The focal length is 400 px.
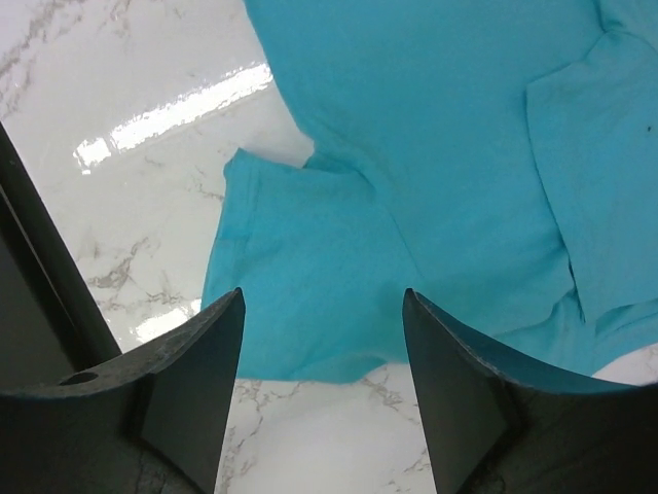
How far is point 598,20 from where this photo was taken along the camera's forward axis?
0.836 feet

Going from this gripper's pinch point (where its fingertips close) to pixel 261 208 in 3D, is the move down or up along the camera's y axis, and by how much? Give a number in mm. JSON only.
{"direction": "up", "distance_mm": 46}

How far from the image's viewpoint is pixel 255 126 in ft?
0.855

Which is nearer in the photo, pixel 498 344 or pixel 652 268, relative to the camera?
pixel 498 344

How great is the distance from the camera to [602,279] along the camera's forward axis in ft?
0.885

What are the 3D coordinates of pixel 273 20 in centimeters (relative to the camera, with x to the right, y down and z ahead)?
(-3.3, -14.3, 25.1)

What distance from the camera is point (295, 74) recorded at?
0.838 ft

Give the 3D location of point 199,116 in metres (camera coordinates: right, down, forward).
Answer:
(-0.082, -0.085, 0.259)

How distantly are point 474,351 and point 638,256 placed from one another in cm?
25.4

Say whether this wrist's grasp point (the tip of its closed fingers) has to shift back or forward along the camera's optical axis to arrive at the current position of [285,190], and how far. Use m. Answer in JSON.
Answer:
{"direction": "forward", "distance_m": 0.113}

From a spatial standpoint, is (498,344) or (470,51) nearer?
(498,344)

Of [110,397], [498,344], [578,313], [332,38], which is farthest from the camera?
[578,313]

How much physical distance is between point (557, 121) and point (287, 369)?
0.800ft

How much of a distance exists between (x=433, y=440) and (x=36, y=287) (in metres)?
0.280

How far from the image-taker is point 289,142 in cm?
26.3

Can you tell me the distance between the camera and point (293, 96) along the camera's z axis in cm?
25.7

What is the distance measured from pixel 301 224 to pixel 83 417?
0.710ft

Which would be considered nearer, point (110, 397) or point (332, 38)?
point (110, 397)

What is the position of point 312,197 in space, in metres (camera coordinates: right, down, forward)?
(-0.010, -0.033, 0.264)

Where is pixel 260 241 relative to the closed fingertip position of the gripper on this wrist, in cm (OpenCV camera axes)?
(-4.2, -2.5, 11.7)

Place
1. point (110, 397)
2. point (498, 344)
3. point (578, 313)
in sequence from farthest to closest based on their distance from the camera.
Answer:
point (578, 313) > point (498, 344) > point (110, 397)

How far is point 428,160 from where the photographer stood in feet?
0.867

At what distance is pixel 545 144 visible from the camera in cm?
25.9

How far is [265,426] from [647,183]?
310 millimetres

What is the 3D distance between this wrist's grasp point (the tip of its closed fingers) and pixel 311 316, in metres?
0.130

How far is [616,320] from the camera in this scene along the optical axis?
27.7 cm

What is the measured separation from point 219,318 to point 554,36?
27.3cm
